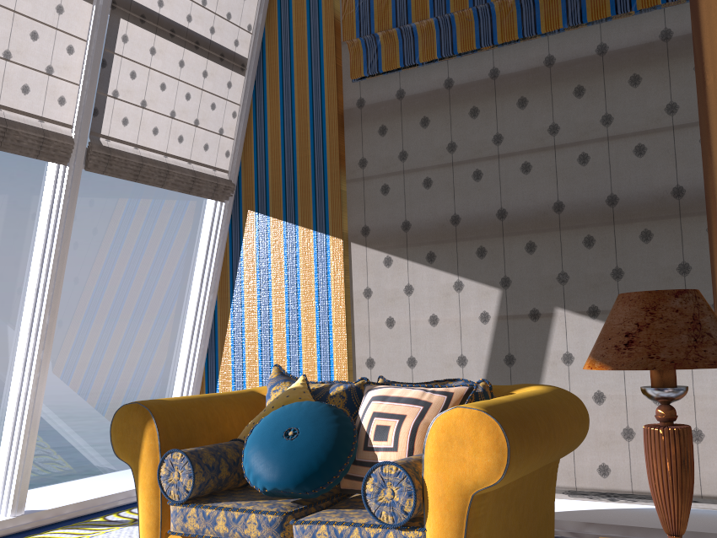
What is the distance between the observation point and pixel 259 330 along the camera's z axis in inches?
216

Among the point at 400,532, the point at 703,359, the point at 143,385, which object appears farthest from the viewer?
the point at 143,385

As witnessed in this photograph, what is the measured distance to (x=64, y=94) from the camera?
4.30 metres

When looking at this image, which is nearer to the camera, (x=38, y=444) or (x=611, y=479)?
(x=611, y=479)

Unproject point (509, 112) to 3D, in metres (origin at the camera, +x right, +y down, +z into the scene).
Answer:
(0.94, -0.98, 4.70)

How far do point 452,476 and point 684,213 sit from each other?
249 centimetres

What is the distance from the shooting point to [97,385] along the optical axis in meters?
28.0

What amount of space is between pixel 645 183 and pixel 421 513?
258 cm

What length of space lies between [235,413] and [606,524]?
197cm

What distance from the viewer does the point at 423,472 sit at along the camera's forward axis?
97.6 inches

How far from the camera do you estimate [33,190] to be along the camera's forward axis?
88.6 ft

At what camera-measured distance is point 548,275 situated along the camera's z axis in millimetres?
4499

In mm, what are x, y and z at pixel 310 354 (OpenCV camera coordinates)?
(-335, 602, 5248)

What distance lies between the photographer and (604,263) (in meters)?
4.34

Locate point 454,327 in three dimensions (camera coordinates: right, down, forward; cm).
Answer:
(61, 37, 477)

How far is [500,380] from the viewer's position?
15.1 feet

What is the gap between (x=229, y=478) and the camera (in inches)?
123

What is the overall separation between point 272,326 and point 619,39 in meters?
2.96

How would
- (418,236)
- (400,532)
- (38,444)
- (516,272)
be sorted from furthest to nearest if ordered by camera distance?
1. (38,444)
2. (418,236)
3. (516,272)
4. (400,532)

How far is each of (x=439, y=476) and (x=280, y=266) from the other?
3.19 m

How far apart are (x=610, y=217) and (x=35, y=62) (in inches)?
132

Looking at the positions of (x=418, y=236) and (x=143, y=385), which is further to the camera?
(x=143, y=385)

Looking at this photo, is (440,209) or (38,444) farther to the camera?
(38,444)
